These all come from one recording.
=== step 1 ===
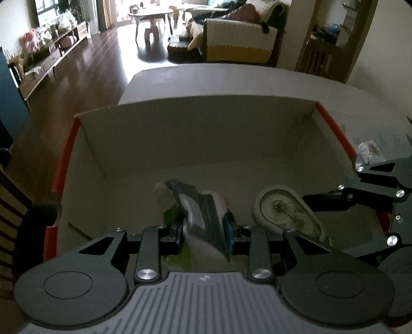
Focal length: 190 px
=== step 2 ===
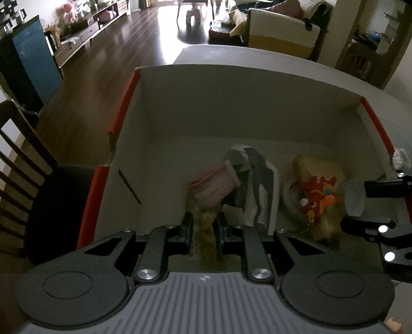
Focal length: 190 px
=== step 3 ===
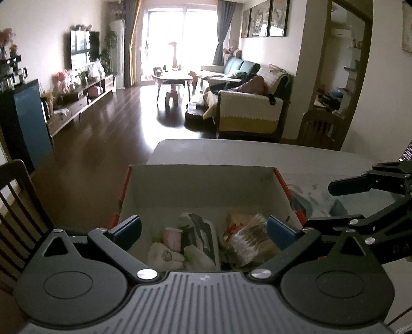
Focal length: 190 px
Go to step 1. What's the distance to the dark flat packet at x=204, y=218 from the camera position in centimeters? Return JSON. {"result_cm": 12.8}
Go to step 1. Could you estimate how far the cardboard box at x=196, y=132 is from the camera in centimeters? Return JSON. {"result_cm": 21.8}
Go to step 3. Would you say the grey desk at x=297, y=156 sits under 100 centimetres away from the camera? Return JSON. {"result": true}
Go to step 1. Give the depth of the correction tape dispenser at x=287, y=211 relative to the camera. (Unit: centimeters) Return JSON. {"result_cm": 17.2}
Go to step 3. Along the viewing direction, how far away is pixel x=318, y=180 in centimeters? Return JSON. {"result_cm": 53.0}
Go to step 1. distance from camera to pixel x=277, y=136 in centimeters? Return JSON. {"result_cm": 24.6}
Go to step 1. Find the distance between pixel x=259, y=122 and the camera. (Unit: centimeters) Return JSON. {"result_cm": 22.2}
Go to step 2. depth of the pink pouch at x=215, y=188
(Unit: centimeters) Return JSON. {"result_cm": 17.1}
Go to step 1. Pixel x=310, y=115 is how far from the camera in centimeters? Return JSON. {"result_cm": 22.1}
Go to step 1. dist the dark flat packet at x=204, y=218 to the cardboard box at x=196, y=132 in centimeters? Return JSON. {"result_cm": 11.6}
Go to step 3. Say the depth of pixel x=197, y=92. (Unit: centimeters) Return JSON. {"result_cm": 361.1}
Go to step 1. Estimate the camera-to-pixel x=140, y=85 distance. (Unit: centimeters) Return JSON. {"result_cm": 37.9}
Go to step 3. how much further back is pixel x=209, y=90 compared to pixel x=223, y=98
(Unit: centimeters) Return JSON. {"result_cm": 73.3}
